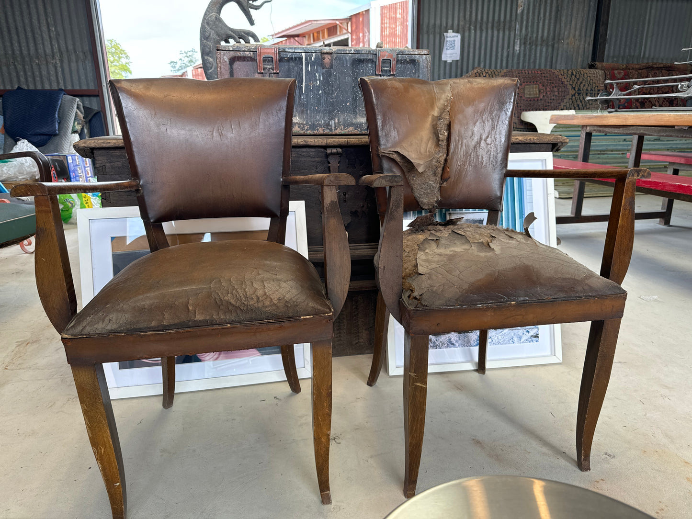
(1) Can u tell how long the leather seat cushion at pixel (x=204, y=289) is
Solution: Approximately 0.46 meters
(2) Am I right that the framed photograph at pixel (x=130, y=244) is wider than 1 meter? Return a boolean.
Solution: False
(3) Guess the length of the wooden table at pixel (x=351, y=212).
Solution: Approximately 1.43 meters
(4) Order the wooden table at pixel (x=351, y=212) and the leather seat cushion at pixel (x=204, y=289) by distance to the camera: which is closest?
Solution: The leather seat cushion
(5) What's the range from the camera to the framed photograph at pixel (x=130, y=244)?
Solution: Approximately 1.58 meters
